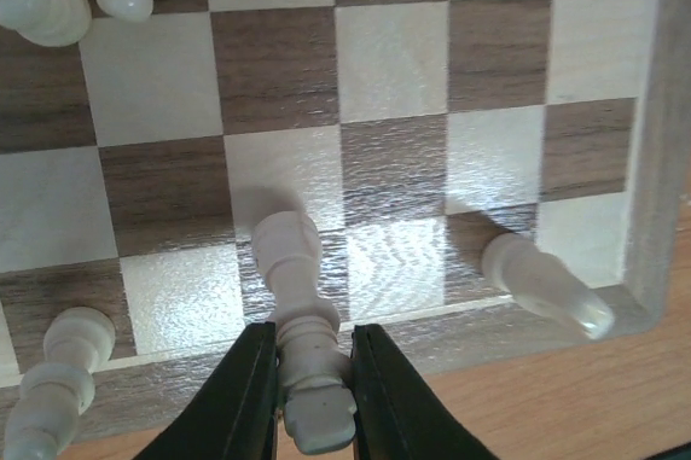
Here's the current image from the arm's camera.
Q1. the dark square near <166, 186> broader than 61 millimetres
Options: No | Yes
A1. No

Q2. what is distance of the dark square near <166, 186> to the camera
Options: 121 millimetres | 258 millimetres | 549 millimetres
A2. 121 millimetres

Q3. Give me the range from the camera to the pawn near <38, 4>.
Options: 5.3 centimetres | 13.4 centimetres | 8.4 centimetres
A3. 8.4 centimetres

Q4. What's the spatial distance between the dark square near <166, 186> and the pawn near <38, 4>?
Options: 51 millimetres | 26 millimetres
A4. 51 millimetres

